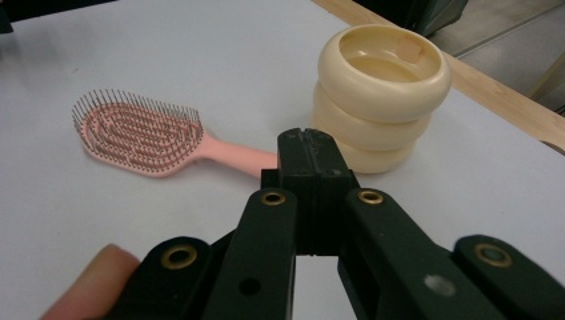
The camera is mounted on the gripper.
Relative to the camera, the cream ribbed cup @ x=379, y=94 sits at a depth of 19.5 cm.
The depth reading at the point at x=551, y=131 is 34.3 cm.
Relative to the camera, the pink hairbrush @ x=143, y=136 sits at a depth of 27.0 cm.
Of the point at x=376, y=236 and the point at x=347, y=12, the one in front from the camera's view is the point at x=376, y=236.
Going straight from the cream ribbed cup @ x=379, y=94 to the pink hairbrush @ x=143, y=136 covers 21.0 cm.
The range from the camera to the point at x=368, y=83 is 19.7 cm.
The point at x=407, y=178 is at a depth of 27.0 cm.
